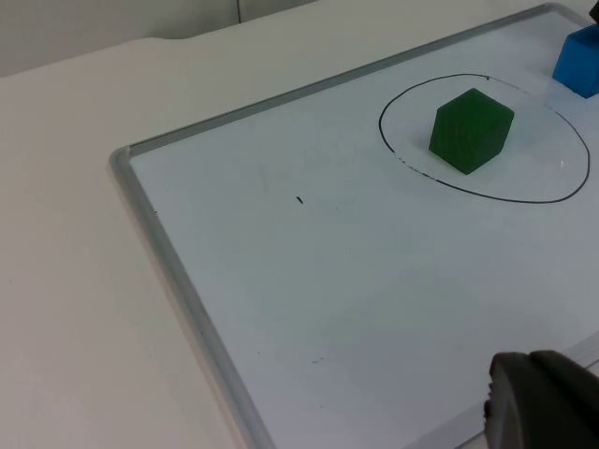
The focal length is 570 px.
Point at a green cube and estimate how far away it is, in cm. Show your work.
Location: (470, 131)
Edges: (449, 163), (489, 97)
Apparent size = √((489 - 449)² + (163 - 97)²) = 77 px
Actual size ≈ 6.8 cm
Distance = focal length × actual size / apparent size = 570 × 6.8 / 77 = 50.3 cm
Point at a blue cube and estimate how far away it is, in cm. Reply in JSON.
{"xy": [577, 58], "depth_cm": 60.8}
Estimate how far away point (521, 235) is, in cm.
49.5
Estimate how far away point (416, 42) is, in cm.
70.0
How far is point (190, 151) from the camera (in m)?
0.575
